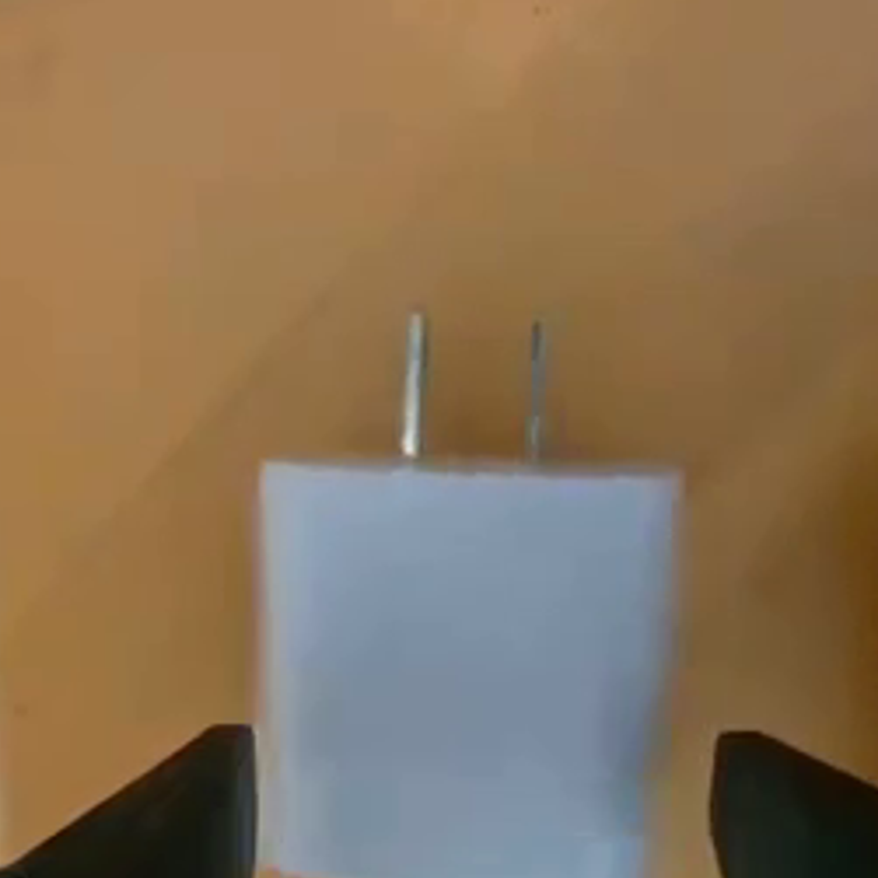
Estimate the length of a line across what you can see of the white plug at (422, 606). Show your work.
Actual size ≈ 3.6 cm
Endpoints: (260, 596), (669, 622)
Size in the image = √((669 - 260)² + (622 - 596)²) = 410 px
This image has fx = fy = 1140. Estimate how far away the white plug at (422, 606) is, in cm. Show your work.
Distance from the camera = focal length × actual size / size in the image = 1140 × 3.6 / 410 = 10.0 cm
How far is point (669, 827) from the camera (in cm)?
13.7
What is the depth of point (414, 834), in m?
0.103
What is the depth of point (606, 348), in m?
0.129
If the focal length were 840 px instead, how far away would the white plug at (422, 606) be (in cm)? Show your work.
Distance from the camera = focal length × actual size / size in the image = 840 × 3.6 / 410 = 7.4 cm
